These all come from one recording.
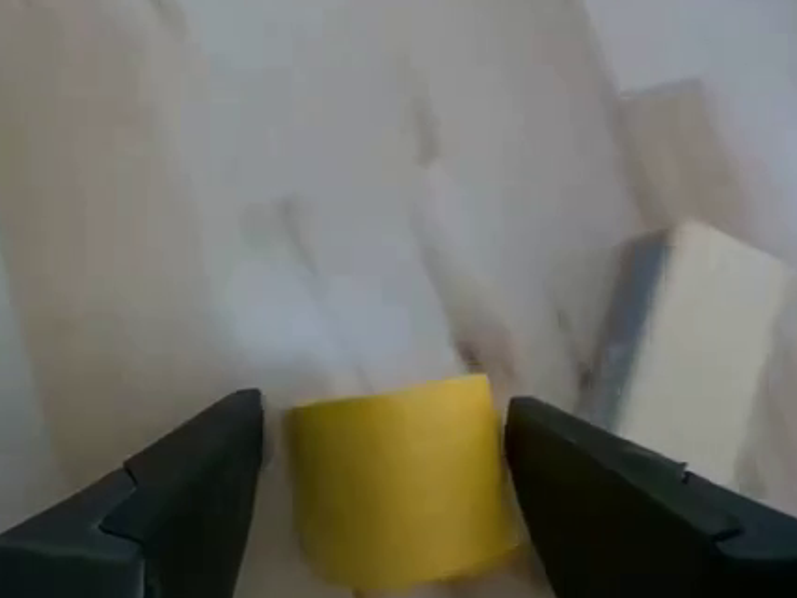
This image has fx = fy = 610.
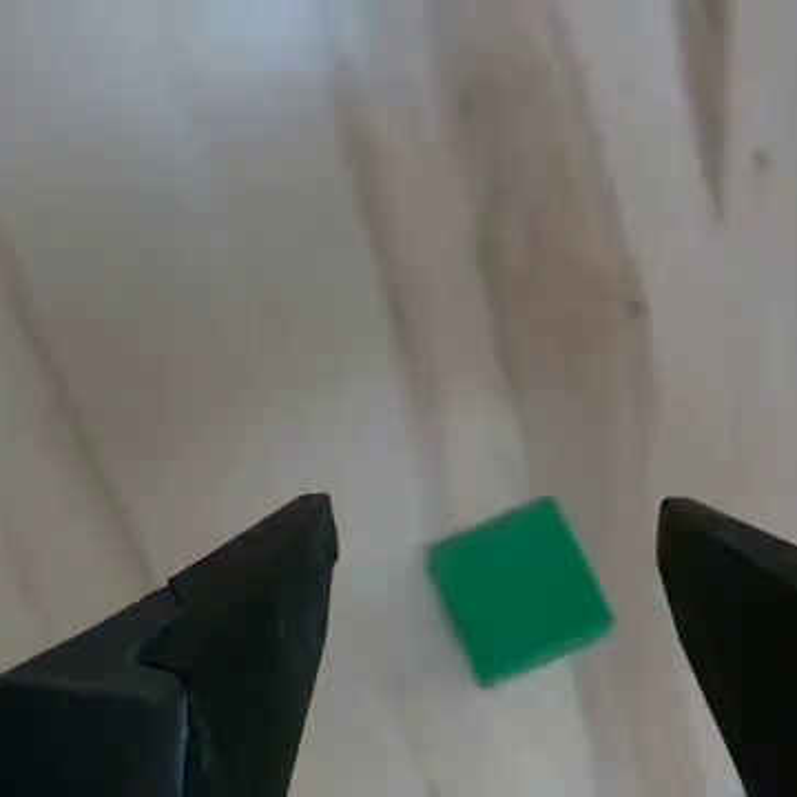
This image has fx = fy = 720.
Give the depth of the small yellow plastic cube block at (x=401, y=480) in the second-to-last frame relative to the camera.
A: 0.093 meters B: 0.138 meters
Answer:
A
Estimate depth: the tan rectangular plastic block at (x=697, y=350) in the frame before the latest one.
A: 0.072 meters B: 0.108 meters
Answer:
B
